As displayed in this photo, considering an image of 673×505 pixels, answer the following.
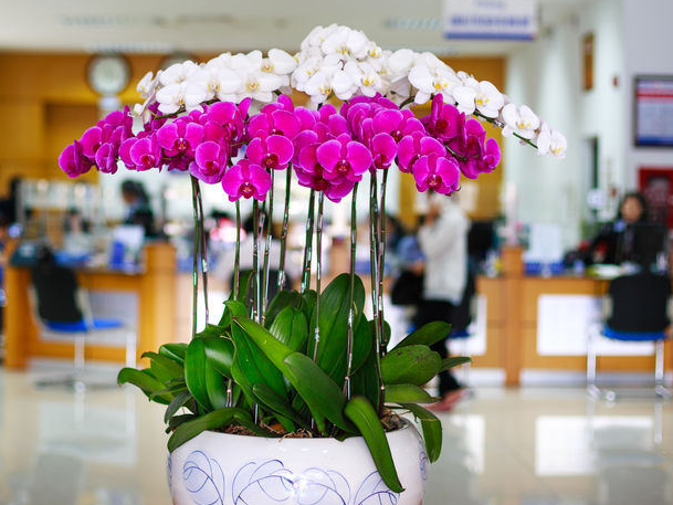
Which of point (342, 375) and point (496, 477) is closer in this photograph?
point (342, 375)

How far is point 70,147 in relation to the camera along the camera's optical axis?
160 centimetres

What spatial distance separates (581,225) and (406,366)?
9.13m

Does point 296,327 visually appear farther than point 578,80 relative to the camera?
No

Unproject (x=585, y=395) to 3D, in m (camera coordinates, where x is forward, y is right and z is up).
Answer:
(7.48, 1.75, -1.00)

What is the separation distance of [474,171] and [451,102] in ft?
0.37

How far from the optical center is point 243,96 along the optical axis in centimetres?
152

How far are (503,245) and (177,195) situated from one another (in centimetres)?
384

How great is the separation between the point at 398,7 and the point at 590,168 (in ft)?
9.22

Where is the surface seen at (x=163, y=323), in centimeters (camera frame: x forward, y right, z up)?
(805, -133, -54)

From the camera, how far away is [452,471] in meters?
4.90

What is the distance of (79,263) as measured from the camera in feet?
28.0

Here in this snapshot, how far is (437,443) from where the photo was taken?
166 centimetres

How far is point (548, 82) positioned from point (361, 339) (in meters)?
12.1

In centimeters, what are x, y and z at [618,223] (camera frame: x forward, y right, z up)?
(842, 222, 23)

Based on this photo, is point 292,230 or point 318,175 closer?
point 318,175

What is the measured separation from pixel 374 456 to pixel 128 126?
615 millimetres

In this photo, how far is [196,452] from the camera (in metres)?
1.47

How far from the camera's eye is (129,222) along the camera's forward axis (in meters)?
9.49

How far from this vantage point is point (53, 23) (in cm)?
1323

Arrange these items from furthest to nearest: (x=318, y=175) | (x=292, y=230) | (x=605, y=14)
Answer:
(x=605, y=14)
(x=292, y=230)
(x=318, y=175)

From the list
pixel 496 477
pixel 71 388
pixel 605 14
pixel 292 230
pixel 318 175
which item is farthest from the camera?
pixel 605 14

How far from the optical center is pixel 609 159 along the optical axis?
10827 millimetres
